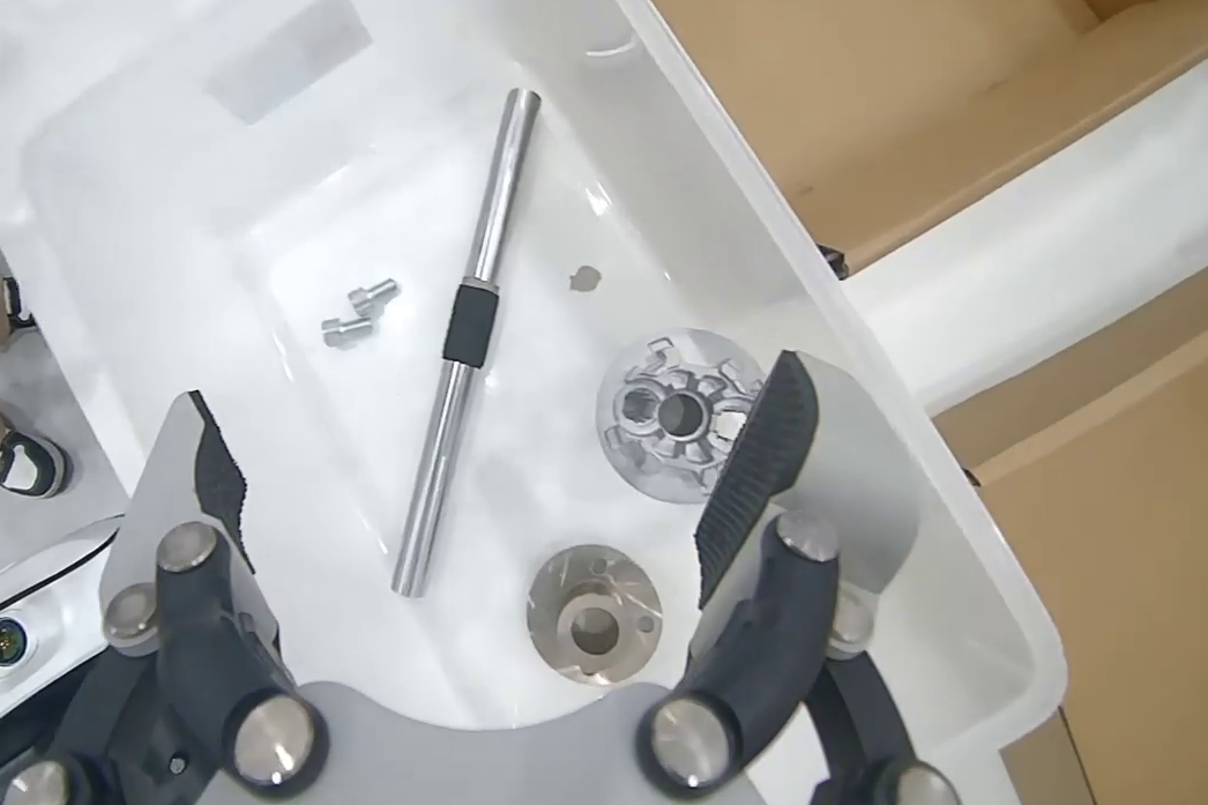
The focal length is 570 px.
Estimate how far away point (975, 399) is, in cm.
21.8
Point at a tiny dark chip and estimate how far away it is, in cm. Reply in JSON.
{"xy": [583, 280], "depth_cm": 24.9}
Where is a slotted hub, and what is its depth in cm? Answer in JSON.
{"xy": [666, 419], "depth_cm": 23.7}
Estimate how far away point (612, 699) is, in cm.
6.2
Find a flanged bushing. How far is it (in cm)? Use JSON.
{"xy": [593, 618], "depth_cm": 22.3}
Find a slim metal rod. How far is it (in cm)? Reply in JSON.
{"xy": [469, 341], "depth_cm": 23.7}
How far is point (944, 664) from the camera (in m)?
0.163
